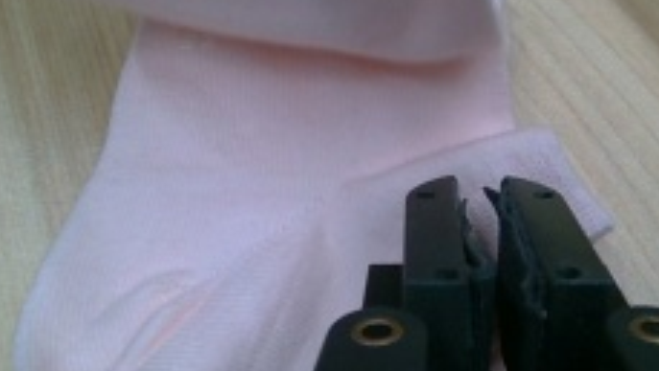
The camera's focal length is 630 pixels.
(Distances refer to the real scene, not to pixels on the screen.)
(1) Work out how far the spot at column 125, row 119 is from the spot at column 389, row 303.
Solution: 74 millimeters
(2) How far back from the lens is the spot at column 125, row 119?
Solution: 125 millimeters
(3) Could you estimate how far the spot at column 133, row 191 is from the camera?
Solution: 116 millimeters
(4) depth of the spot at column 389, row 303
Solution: 73 millimeters
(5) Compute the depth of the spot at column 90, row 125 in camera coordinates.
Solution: 138 millimeters
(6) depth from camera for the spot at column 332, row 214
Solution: 105 millimeters
